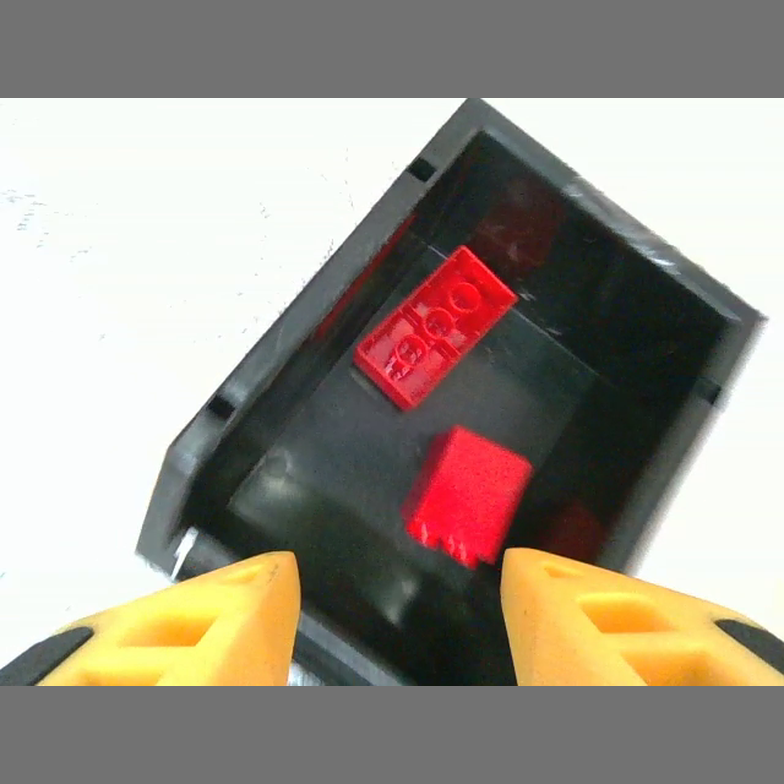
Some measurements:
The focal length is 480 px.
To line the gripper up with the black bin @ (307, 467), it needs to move 4cm to the left.
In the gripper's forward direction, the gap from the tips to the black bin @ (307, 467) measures 10cm.
